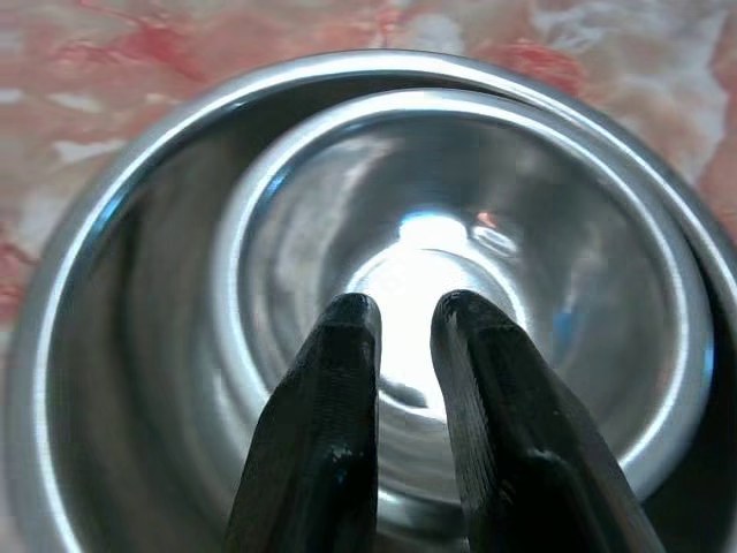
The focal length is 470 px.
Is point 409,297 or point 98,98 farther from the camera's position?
point 98,98

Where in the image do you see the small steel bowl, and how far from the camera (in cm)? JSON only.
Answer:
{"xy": [462, 265], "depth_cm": 15.8}

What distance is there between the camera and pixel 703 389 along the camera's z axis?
0.106 metres

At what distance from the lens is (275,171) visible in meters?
0.122

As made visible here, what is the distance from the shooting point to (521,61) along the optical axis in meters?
0.228

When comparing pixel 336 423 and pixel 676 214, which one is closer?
pixel 336 423

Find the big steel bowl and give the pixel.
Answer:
[138,289]

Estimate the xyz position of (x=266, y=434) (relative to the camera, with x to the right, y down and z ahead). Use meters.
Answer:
(-0.014, 0.021, 0.063)

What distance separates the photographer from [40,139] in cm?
18.8

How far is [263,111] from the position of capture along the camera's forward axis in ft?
0.435

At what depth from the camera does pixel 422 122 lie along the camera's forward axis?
0.135 meters

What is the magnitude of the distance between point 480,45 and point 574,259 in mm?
141

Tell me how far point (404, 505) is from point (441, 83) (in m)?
0.115

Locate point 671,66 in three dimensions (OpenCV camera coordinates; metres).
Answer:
(0.150, -0.105, 0.234)

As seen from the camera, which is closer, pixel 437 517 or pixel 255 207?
pixel 437 517

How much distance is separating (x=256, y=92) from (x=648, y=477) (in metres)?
0.134

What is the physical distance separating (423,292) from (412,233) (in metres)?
0.020

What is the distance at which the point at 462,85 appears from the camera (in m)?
0.141

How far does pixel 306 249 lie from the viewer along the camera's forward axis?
0.135 metres
